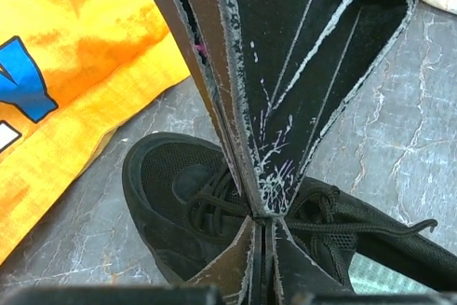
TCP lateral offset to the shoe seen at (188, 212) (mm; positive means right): -48
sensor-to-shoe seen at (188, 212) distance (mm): 222
